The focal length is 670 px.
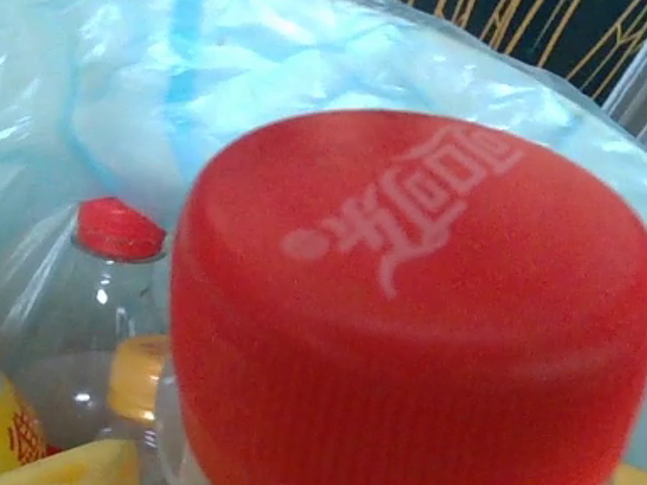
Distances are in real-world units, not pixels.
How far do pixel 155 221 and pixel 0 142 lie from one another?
0.054 meters

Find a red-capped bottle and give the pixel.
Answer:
[410,324]

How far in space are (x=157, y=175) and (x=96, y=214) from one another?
0.023 m

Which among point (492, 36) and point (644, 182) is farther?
point (492, 36)

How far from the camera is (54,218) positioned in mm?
205

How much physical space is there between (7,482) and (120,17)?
137mm

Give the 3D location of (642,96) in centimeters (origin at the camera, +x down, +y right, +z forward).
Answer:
(-9.3, 20.3, 43.0)

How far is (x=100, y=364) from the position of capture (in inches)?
8.41

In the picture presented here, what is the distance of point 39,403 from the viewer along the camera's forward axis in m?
0.208

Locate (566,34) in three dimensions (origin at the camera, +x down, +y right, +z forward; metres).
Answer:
(-0.122, 0.143, 0.395)

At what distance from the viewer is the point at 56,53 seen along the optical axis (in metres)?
0.174

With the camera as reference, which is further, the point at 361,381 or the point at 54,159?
the point at 54,159

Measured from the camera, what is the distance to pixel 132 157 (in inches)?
7.93

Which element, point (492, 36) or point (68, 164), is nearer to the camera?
point (68, 164)

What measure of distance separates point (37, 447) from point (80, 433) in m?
0.022

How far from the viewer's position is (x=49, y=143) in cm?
18.6

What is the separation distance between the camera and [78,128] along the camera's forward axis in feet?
0.617

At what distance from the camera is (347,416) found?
4.7 cm
